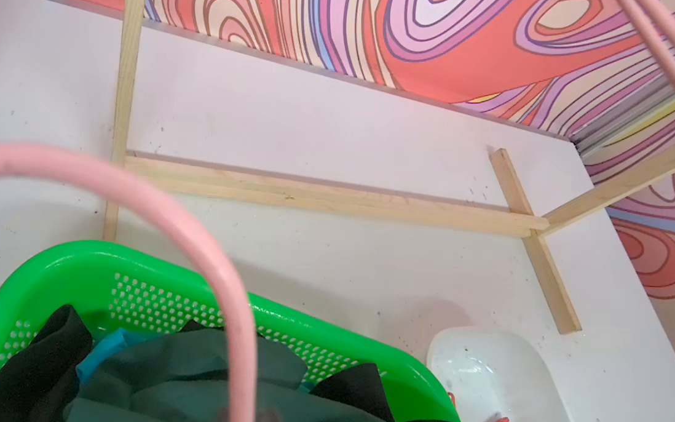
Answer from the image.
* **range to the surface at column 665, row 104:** 86.1 centimeters
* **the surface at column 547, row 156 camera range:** 85.3 centimeters
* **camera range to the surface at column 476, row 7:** 66.6 centimeters
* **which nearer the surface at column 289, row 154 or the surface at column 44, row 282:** The surface at column 44, row 282
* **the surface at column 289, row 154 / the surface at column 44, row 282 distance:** 34.5 centimeters
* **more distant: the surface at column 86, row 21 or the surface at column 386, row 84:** The surface at column 386, row 84
